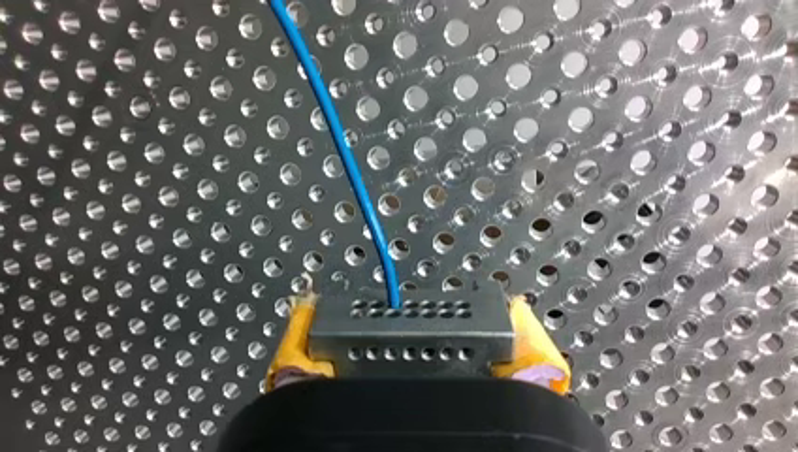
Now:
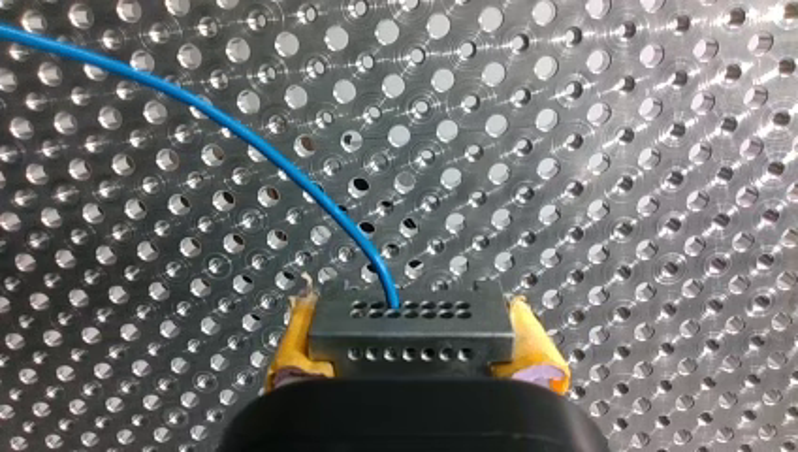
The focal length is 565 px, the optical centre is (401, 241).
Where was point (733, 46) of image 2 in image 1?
out of view
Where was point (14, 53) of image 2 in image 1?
[541, 101]
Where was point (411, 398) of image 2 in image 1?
on the gripper
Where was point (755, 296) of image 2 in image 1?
out of view
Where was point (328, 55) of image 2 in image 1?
out of view
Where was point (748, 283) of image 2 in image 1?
out of view
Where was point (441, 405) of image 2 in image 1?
on the gripper
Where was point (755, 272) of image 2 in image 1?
out of view
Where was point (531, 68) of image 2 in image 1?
out of view
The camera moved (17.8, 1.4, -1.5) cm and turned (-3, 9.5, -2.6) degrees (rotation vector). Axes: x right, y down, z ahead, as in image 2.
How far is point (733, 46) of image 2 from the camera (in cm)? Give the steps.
In image 1: out of view, so can't triangulate
Estimated depth ≈ 21.6 cm
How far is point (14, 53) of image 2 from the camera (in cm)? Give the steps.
In image 1: (541, 101)
Lens distortion: small
Without the rotation = (541, 101) rotated by (3, -9.5, 2.6) degrees = (453, 78)
Parallax in x = 453 − 14 = 439 px
Pixels from centre = 453 − 401 = 52 px
Depth = (focal length × move right − pixels from centre × move ahead) / parallax = (565 × 17.8 − 52 × (-1.5)) / 439 = (10057 − (-78)) / 439 = 10135 / 439 = 23.1 cm
